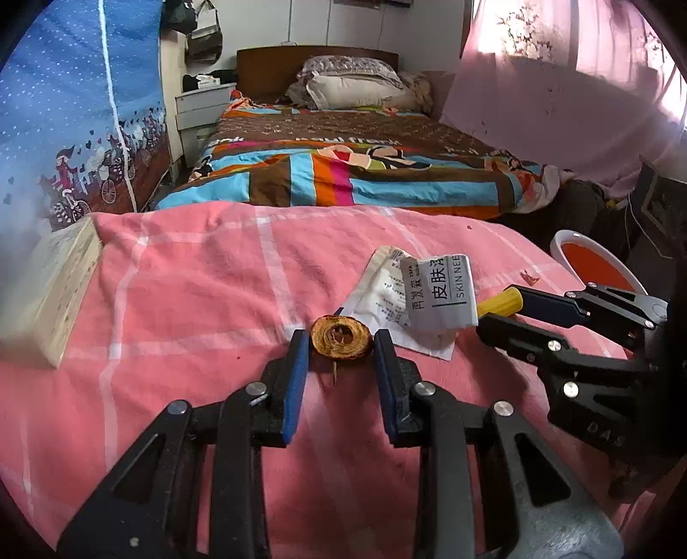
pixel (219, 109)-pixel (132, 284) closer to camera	pixel (132, 284)
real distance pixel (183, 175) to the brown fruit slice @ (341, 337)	197.3cm
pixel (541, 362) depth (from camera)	8.8cm
